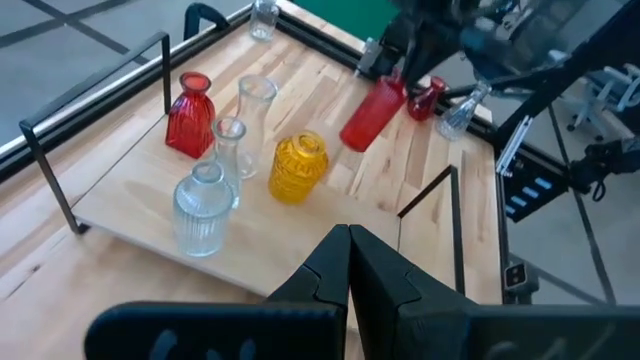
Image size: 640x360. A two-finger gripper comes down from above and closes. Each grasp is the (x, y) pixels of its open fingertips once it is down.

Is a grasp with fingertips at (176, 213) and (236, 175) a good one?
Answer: Yes

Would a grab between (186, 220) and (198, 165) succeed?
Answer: Yes

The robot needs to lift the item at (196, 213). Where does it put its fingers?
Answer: [[169, 176], [235, 211]]

